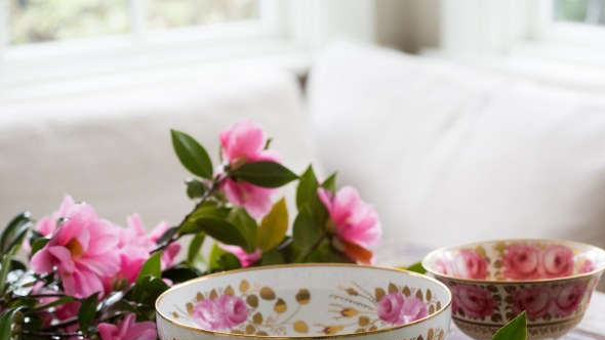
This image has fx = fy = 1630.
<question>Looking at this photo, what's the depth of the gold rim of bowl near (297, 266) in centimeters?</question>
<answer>104.7</answer>
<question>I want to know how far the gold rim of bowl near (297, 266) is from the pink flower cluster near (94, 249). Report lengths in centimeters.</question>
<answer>13.1</answer>
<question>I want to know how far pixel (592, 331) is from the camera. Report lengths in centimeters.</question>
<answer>112.2</answer>
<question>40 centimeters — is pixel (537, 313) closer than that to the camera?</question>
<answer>nope</answer>
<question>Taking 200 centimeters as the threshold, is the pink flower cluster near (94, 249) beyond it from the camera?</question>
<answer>nope</answer>
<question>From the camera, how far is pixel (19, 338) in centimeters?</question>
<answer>102.7</answer>
